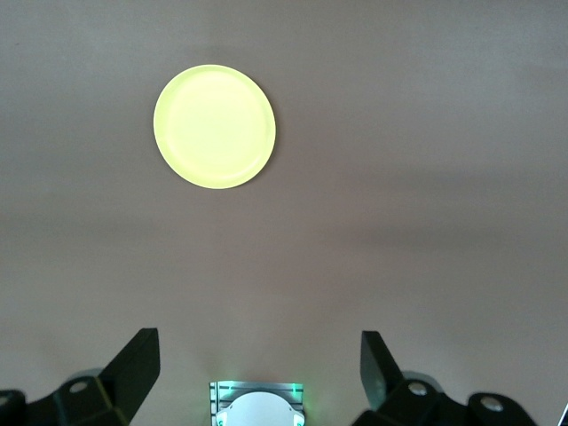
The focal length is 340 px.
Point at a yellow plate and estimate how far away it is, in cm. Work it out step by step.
Pixel: (214, 115)
Edges: (214, 65), (214, 187)
Size in pixels = 187 - 65 = 122 px
Actual size ≈ 18.6 cm
Distance from the camera = focal length * actual size / size in pixels = 340 * 18.6 / 122 = 51.8 cm
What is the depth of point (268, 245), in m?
0.607
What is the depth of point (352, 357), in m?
0.689
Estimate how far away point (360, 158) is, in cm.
55.6
